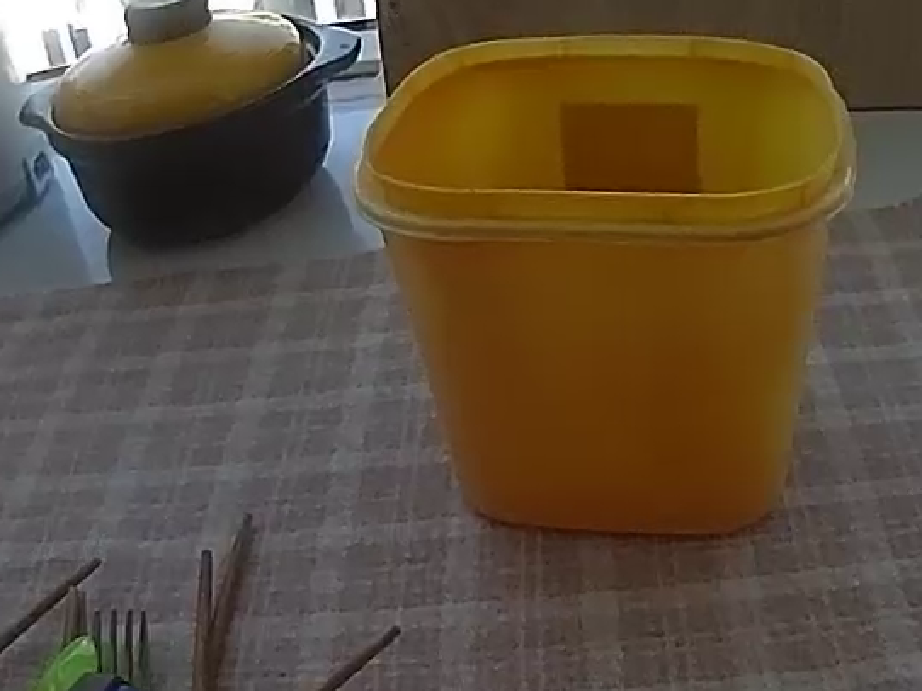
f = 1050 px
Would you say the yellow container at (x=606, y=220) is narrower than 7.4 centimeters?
no

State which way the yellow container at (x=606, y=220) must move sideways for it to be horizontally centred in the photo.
left

